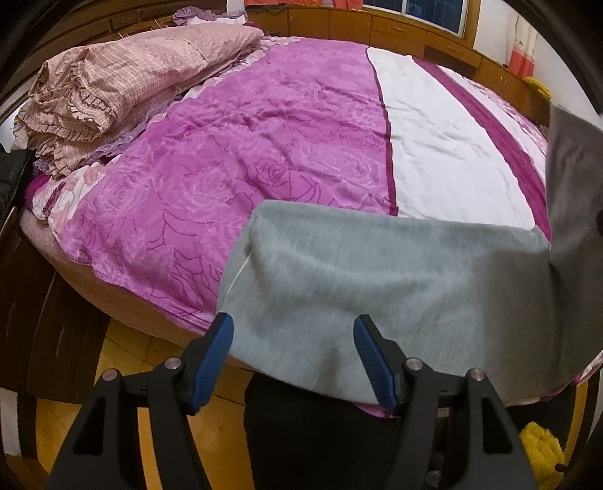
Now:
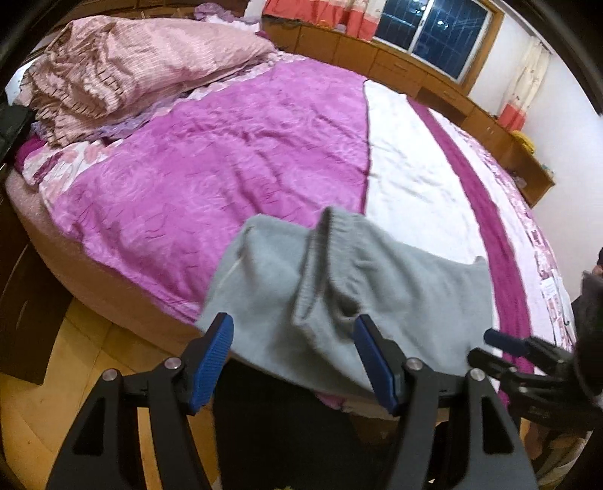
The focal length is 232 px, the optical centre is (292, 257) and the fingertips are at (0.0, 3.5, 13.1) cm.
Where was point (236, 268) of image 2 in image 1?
[245, 268]
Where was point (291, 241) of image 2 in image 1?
[308, 225]
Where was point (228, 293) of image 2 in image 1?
[239, 298]
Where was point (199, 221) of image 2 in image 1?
[202, 221]
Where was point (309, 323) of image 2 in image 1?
[329, 323]
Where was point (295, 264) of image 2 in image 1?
[315, 252]
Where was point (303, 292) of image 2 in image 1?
[322, 286]
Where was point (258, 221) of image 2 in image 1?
[266, 208]
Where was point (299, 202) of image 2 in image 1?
[314, 178]
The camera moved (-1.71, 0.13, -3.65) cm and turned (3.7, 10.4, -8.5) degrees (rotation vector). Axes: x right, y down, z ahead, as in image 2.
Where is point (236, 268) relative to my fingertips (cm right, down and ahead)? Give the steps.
In image 1: (245, 268)
Lens distortion: small
Without the rotation = (245, 268) rotated by (-3.7, -10.4, 8.5) degrees = (196, 273)
Shift in x = 196 - 236 = -40 px
Pixels from centre = 196 - 292 = -96 px
Depth = (focal length · move right - pixels from centre · move ahead) / shift = (232 · (-1.71) - (-96) · (-3.65)) / (-40) = (-396.72 - 350.4) / (-40) = -747.12 / (-40) = 18.7 cm
Right of the camera = (x - centre x) · depth / focal length = (236 - 292) · 18.7 / 232 = -4.5 cm
Down from the camera = (y - centre y) · depth / focal length = (268 - 257) · 18.7 / 232 = 0.9 cm
Offset = (right, down, depth) - fingertips = (-4.5, 0.9, 18.7) - (0.0, 3.5, 13.1) = (-4.5, -2.6, 5.6) cm
If I closed now, would that point be between the fingertips? no
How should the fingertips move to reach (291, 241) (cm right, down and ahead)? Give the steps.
In image 1: (308, 225)
Lens distortion: small
Without the rotation = (308, 225) rotated by (-3.7, -10.4, 8.5) degrees = (269, 240)
Shift in x = 269 - 291 = -22 px
Pixels from centre = 269 - 292 = -23 px
Depth = (focal length · move right - pixels from centre · move ahead) / shift = (232 · (-1.71) - (-23) · (-3.65)) / (-22) = (-396.72 - 83.95) / (-22) = -480.67 / (-22) = 21.8 cm
Right of the camera = (x - centre x) · depth / focal length = (291 - 292) · 21.8 / 232 = -0.1 cm
Down from the camera = (y - centre y) · depth / focal length = (241 - 257) · 21.8 / 232 = -1.5 cm
Offset = (right, down, depth) - fingertips = (-0.1, -1.5, 21.8) - (0.0, 3.5, 13.1) = (-0.1, -5.0, 8.7) cm
If I closed now, would that point be between the fingertips? no
